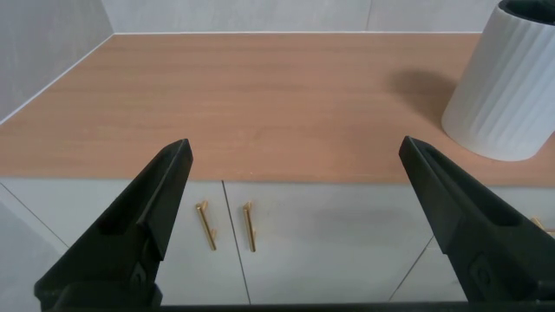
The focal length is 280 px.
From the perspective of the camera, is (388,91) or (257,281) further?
(257,281)

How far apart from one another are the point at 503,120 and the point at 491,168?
7.8 cm

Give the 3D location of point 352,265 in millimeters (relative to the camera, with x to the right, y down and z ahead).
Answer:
(182, 255, 680)

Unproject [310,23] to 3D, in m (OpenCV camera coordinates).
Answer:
(0.100, -0.406, 0.837)

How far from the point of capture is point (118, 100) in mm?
581

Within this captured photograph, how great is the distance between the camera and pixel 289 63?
0.698m

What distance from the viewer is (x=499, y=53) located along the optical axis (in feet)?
1.226

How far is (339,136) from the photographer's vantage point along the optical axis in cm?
49.1

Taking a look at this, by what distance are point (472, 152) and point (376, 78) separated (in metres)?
0.272

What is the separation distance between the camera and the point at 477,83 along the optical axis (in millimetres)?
413

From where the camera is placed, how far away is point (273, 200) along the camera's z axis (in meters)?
0.466

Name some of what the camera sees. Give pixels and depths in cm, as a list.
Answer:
- holder (512, 87): 37.5 cm

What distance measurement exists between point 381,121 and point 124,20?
0.800m

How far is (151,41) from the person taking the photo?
2.673 feet

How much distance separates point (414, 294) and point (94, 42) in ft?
3.908

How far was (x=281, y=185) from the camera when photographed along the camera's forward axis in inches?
17.04

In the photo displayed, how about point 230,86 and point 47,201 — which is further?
point 230,86

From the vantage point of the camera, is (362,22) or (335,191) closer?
(335,191)
